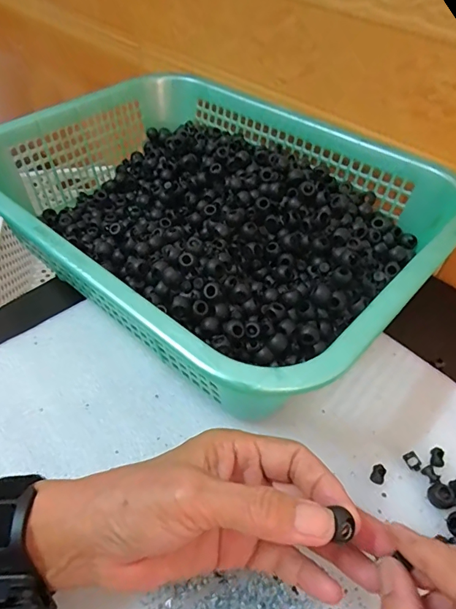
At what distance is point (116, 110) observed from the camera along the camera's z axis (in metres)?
0.51

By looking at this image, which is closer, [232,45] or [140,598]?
[140,598]

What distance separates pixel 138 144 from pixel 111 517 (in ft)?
1.46

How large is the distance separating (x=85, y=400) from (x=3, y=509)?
0.12m

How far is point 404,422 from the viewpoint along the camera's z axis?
0.34 meters

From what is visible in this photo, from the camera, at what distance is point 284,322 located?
33.7 centimetres

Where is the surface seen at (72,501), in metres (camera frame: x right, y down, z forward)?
(-0.077, 0.097, 0.209)

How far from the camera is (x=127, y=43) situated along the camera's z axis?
0.69 meters

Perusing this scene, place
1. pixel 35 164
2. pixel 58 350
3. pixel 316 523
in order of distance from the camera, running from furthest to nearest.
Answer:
pixel 35 164 > pixel 58 350 > pixel 316 523

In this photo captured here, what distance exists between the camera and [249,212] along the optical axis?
413 mm

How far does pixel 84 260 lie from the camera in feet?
0.95

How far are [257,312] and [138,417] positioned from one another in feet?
0.40

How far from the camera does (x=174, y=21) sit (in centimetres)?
54.8

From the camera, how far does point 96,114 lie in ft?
1.60

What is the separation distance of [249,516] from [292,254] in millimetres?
253

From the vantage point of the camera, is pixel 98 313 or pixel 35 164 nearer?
pixel 98 313

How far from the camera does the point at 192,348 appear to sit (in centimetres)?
24.2

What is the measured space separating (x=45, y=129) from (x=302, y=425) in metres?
0.38

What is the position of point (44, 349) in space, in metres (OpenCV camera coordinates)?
(-0.155, 0.038, 0.359)

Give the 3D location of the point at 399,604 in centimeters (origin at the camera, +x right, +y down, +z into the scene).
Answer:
(7.3, 12.8, 18.8)

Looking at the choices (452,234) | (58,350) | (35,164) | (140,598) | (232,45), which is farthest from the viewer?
(232,45)

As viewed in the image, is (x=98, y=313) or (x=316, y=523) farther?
(x=98, y=313)

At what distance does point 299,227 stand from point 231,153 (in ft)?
0.41
